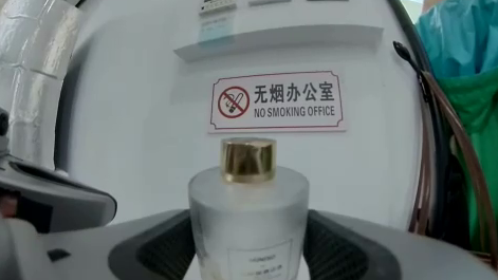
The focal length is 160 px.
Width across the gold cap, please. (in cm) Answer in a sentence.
For the gold cap, the width is 2.6 cm.
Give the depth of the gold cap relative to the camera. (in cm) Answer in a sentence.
Measured from the camera, the gold cap is 7.0 cm away.
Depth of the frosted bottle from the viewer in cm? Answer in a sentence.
The frosted bottle sits 5.5 cm from the camera.
